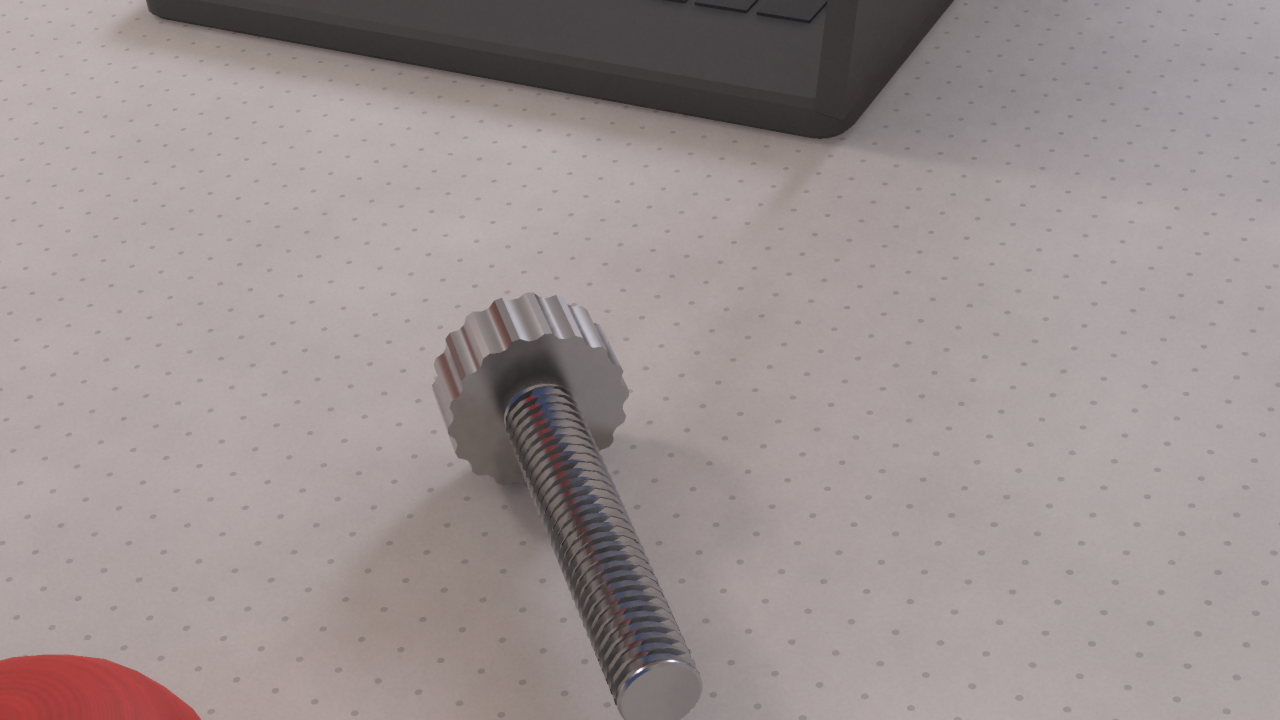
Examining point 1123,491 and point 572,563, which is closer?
point 572,563

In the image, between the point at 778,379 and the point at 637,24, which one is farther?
the point at 637,24

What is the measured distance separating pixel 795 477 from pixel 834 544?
2.2cm

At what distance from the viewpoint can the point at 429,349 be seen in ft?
1.582

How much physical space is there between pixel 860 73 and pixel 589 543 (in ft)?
0.639

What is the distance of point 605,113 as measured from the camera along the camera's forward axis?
0.562 metres

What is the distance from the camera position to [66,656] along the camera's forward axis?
333 millimetres

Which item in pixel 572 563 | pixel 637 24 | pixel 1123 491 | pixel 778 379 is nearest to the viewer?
pixel 572 563

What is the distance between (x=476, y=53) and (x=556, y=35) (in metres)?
0.023

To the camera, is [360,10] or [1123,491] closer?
[1123,491]

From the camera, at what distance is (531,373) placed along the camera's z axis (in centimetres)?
42.2

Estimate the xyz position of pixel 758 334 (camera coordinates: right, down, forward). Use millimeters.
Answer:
(27, -6, 476)

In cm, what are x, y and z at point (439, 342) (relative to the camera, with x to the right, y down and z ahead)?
(-4.7, -0.4, 48.4)

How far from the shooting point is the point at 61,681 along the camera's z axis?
1.054ft

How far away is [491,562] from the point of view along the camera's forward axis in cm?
42.1

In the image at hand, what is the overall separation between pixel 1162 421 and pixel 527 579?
138mm

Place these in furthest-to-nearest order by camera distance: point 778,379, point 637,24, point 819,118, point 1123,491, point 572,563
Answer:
point 637,24 > point 819,118 > point 778,379 > point 1123,491 > point 572,563

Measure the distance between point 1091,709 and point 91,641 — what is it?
19.4 centimetres

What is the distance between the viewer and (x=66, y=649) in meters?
0.412

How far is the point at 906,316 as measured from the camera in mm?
476

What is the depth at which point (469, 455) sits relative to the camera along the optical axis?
429mm

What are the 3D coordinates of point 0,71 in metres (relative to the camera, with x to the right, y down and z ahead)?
(-0.188, -0.085, 0.614)

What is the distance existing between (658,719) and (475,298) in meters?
0.160
